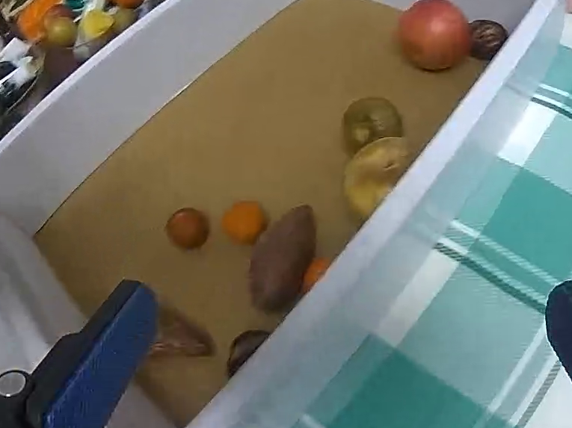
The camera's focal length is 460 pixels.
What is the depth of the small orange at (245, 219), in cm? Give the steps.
Physical size ≈ 3.4 cm
Edges: (228, 238), (260, 205)
Size in the image = sqrt((260 - 228)^2 + (238 - 205)^2) = 46 px
Depth = focal length * physical size / size in the image = 460 * 3.4 / 46 = 34.0 cm
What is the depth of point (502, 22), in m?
0.421
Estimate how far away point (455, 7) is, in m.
0.407
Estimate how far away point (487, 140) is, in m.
0.312
